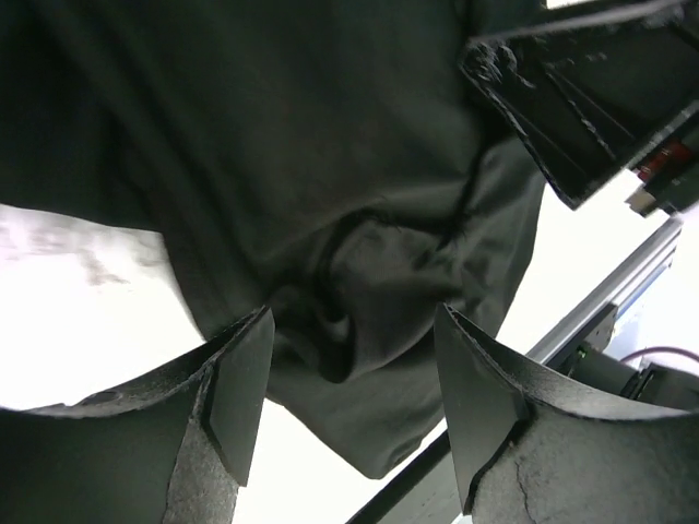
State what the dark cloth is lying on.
A white surface
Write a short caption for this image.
Gripper over a crumpled dark garment
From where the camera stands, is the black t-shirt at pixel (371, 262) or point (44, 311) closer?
point (44, 311)
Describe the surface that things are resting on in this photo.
Things are resting on a bright white surface that looks overexposed.
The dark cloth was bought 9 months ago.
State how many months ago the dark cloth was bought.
The dark cloth was bought 9 months ago.
